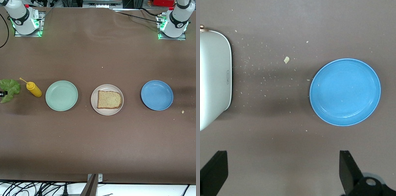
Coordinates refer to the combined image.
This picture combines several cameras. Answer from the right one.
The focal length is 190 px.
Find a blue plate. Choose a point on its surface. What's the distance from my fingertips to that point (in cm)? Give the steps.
Where the fingertips would meet: at (284, 154), depth ≈ 16.4 cm
Blue plate: at (345, 92), depth ≈ 54.7 cm
Ahead = object depth - fingertip depth = 54.7 - 16.4 = 38.3 cm
Right of the fingertips ≈ 15.2 cm
Down from the fingertips ≈ -3.5 cm
Total distance = √(ahead² + right² + down²) = √(38.3² + 15.2² + (-3.5)²) = 41.4 cm
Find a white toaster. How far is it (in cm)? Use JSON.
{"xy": [202, 83], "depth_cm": 38.9}
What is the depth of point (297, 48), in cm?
52.3
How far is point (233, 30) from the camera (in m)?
0.51
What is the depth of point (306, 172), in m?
0.62
